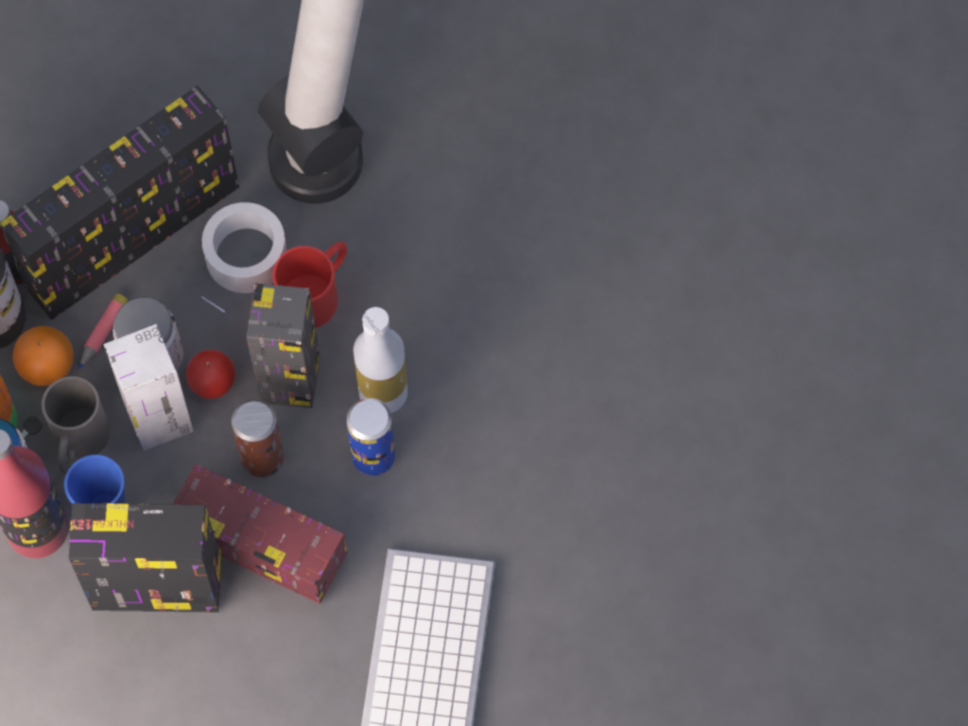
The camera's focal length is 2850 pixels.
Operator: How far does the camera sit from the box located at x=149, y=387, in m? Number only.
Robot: 3.3
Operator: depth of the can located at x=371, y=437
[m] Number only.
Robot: 3.4
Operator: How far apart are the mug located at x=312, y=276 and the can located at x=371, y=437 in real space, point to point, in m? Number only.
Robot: 0.3
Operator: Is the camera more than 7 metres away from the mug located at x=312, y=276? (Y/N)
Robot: N
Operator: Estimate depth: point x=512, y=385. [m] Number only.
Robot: 3.5
